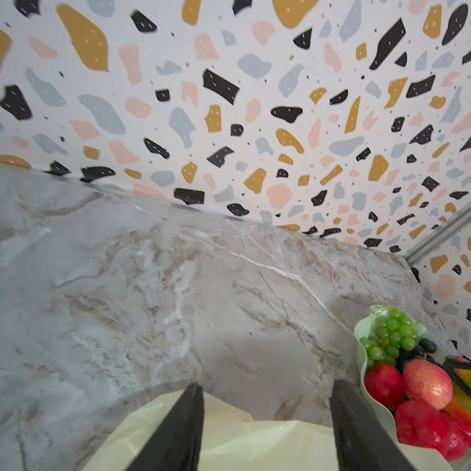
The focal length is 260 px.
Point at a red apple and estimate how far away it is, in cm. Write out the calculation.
Pixel: (382, 380)
Edges: (374, 398), (399, 373)
Apparent size = √((399 - 374)² + (398 - 373)²) = 35 px
Real size ≈ 5.2 cm
Distance = focal length · real size / apparent size = 260 · 5.2 / 35 = 38.6 cm
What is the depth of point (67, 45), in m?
0.299
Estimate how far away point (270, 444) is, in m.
0.211
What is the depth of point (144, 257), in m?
0.383
